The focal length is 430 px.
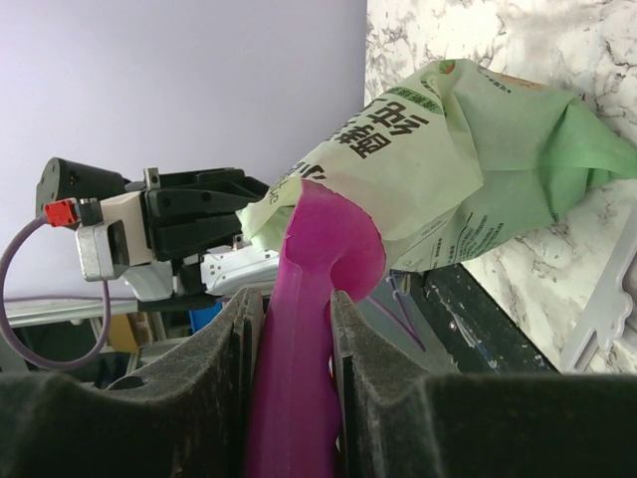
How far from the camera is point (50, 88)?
735 mm

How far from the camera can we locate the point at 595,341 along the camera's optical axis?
1.016 ft

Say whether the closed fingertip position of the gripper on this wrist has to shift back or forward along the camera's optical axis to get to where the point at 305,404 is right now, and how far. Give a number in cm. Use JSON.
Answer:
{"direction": "back", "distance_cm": 5.4}

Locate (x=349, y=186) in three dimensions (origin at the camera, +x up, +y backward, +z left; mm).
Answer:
(28, -232, -17)

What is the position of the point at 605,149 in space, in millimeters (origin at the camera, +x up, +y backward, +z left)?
(53, -257, -171)

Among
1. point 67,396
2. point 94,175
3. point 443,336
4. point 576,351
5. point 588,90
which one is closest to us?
point 67,396

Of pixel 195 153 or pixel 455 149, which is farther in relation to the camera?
pixel 195 153

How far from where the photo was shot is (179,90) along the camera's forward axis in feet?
2.540

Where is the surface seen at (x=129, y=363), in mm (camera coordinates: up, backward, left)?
(-798, -2724, 1206)

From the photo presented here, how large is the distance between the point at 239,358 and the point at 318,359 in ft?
0.074

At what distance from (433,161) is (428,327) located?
1.360ft

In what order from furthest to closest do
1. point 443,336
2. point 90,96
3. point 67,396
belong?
point 90,96, point 443,336, point 67,396

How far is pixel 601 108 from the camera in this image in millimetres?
287

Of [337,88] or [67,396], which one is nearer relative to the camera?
[67,396]

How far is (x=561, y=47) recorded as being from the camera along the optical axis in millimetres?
314

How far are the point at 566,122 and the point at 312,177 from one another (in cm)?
17.4

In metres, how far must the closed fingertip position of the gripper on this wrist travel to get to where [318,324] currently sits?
0.025

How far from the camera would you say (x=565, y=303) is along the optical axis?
0.341 meters

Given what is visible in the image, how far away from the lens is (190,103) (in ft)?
2.587

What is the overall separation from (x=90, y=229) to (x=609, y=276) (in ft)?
1.195

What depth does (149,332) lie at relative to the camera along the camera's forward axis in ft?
8.843

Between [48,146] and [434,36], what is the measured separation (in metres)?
0.691

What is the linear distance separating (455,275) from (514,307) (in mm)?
116

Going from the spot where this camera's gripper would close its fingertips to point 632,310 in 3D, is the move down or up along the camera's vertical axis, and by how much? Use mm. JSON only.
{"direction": "down", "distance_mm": 26}

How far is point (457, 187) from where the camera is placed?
9.71 inches

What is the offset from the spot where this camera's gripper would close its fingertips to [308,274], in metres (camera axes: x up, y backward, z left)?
(0.007, -0.006, -0.003)

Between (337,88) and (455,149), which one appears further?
(337,88)
